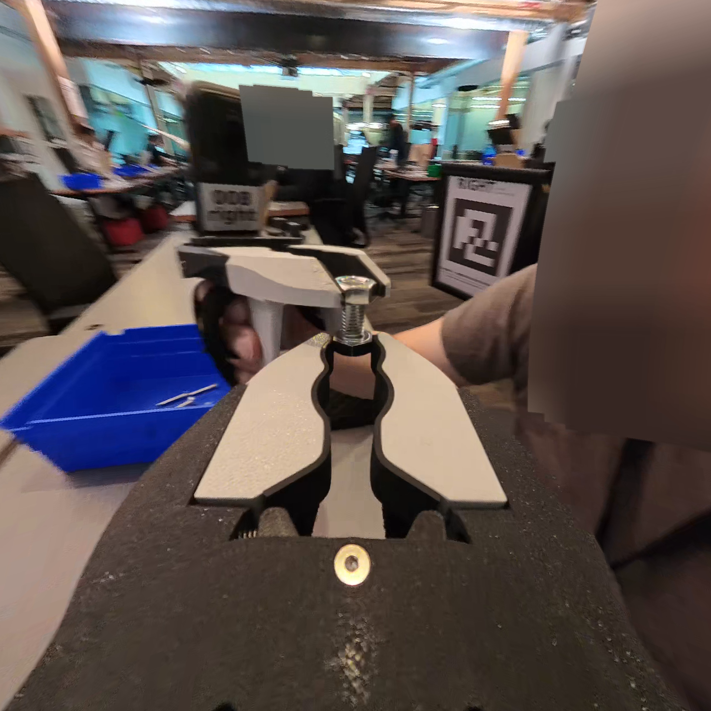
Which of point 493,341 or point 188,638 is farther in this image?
point 493,341

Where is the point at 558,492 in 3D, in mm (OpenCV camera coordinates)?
(215, 145, 315)

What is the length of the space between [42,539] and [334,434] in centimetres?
33.8

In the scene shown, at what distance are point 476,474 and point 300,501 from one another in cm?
4.1

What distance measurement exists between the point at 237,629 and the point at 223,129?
8.95 inches

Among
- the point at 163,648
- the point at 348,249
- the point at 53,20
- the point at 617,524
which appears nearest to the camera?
the point at 163,648

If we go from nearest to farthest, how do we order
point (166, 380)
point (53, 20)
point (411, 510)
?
point (411, 510) → point (166, 380) → point (53, 20)

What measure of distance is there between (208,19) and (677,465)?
6788mm

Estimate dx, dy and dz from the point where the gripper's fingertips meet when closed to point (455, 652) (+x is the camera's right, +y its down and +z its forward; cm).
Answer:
(1.4, 4.9, -10.3)

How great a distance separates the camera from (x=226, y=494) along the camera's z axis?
0.064m

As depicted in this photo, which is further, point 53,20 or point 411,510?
point 53,20

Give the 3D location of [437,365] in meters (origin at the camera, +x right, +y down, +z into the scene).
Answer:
(0.107, 0.013, 0.391)

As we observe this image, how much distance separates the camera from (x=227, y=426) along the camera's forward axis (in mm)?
80

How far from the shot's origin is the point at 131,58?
4.966 meters

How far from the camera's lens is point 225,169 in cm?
18.9

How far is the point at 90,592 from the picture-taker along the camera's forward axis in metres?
0.049

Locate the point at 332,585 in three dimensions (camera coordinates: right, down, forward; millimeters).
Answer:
(-4, 36, 47)

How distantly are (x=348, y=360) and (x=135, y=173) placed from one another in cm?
547.1

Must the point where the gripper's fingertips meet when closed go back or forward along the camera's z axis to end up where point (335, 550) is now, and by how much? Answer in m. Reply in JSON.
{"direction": "back", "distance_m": 0.093}

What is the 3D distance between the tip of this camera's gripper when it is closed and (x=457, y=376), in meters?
0.281

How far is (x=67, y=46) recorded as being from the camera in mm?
4611

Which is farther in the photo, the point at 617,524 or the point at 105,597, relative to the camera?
the point at 617,524

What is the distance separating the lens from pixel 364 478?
0.382 m

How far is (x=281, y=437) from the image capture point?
7.7 centimetres

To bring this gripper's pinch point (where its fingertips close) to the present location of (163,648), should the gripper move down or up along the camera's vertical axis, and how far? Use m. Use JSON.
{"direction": "down", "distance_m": 0.048}

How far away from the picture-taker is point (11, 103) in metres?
4.530

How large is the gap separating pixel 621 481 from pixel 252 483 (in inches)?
13.17
